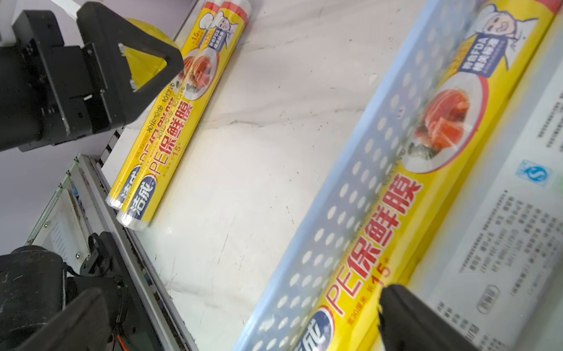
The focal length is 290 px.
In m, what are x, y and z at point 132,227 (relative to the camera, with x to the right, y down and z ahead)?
(-0.188, 0.060, 0.346)

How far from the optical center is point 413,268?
0.622 feet

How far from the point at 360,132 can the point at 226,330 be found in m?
0.212

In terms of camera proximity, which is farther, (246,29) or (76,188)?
(76,188)

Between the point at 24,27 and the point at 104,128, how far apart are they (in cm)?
6.8

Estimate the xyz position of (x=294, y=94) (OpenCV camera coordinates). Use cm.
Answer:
(1.2, -8.1, 30.6)

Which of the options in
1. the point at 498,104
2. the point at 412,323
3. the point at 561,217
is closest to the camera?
the point at 412,323

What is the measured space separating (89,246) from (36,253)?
0.124 metres

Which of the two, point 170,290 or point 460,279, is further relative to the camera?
point 170,290

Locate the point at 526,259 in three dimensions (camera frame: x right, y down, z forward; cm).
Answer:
(11.4, 3.6, 16.0)

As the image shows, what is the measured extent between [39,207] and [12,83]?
0.510 m

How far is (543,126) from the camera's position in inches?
6.51

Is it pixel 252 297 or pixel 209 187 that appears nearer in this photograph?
pixel 252 297

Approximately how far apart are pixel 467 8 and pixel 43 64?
0.877 ft

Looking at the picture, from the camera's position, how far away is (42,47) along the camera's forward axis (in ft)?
0.442

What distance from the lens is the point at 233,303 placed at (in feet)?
0.922

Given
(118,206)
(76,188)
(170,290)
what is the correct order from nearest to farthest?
(170,290) → (118,206) → (76,188)

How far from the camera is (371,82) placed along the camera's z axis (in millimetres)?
268

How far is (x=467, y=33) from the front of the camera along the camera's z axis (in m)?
0.205

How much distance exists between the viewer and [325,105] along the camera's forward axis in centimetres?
28.5

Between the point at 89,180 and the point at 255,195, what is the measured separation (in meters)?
0.349

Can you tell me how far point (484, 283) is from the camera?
162 millimetres

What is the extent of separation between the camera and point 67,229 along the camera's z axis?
45.8cm
